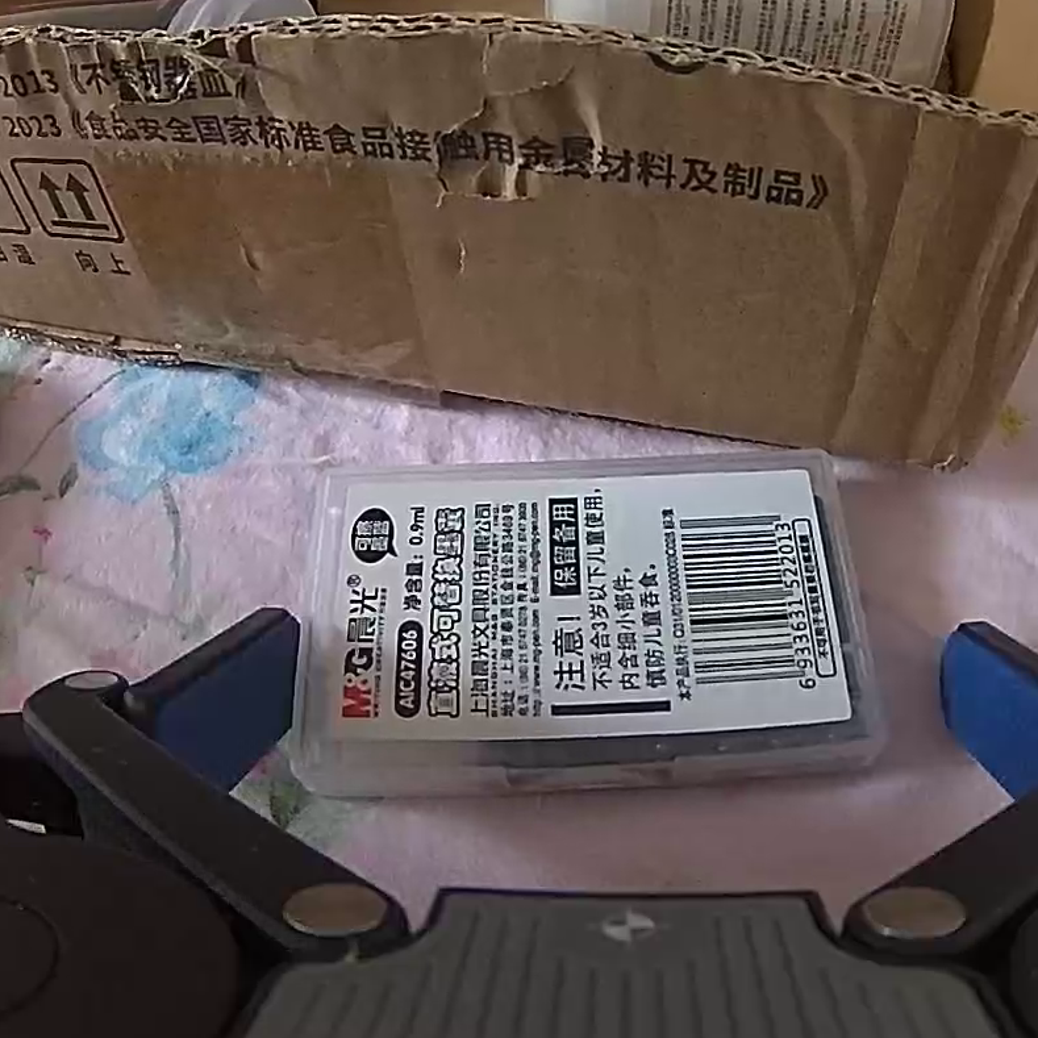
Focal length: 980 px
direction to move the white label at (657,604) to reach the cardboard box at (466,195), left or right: left
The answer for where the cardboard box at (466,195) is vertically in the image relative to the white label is up.
